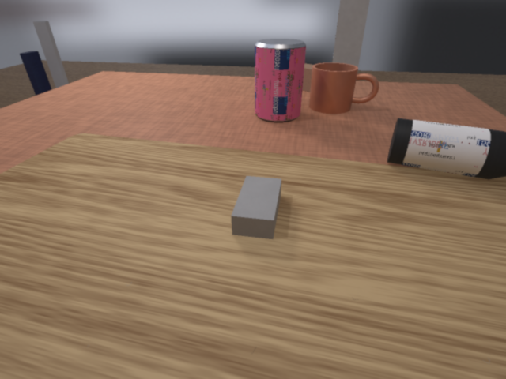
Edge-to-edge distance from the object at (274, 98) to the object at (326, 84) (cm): 3.0
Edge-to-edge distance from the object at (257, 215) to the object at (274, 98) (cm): 19.8
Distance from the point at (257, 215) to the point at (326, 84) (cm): 32.4
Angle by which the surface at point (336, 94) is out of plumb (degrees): 1
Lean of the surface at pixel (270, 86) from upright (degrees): 0
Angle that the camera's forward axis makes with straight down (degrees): 57
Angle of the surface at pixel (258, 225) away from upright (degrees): 0
